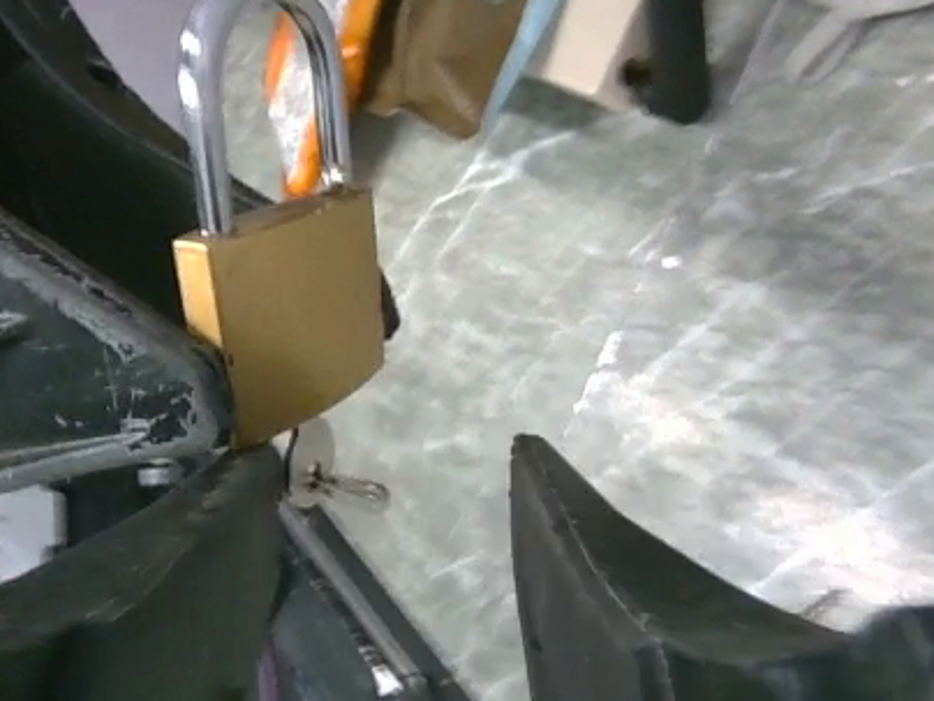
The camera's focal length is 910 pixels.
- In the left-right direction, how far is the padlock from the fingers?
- 0.6 inches to the left
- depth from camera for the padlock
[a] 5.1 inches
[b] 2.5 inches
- [a] 5.1 inches
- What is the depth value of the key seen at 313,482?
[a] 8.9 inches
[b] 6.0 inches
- [b] 6.0 inches
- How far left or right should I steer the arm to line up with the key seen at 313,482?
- 0.5 inches to the left
